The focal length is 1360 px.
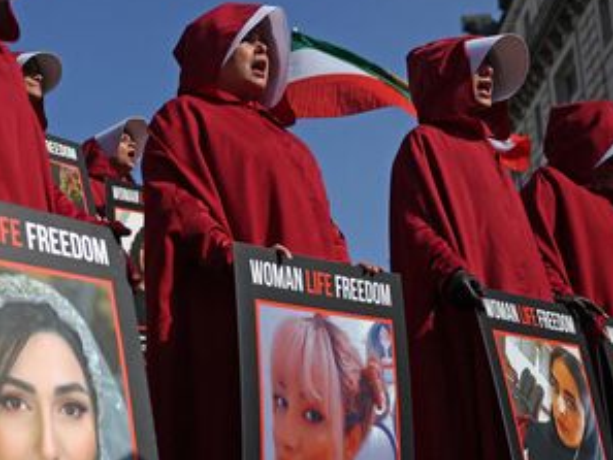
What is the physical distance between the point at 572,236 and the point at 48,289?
396cm

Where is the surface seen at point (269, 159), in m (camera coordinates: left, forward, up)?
(0.13, 4.90, 0.25)

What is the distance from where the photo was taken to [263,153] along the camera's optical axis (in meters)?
4.90

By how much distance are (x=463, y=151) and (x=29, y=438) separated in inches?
128

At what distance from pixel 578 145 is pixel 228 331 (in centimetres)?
344

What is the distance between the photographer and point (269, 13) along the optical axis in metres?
5.23

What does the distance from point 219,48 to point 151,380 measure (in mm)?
1349

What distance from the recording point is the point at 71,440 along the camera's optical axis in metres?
3.14

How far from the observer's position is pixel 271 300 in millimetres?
4021

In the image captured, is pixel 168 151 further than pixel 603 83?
No

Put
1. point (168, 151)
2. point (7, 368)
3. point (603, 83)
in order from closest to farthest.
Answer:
point (7, 368) → point (168, 151) → point (603, 83)

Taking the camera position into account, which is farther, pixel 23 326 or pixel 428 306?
pixel 428 306

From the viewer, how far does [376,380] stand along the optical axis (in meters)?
4.32

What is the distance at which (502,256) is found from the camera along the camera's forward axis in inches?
226

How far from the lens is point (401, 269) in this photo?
18.2 feet

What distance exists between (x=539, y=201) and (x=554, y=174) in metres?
0.22

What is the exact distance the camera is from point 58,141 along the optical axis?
24.9 feet

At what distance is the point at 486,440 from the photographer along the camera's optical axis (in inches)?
200

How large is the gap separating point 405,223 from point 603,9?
105 ft

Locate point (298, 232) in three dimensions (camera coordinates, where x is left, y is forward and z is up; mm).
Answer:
(30, 4843, -8)

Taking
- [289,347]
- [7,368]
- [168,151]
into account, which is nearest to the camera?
[7,368]

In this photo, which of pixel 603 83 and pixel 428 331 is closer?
pixel 428 331

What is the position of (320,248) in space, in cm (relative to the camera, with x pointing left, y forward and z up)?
(-5, 493, -7)
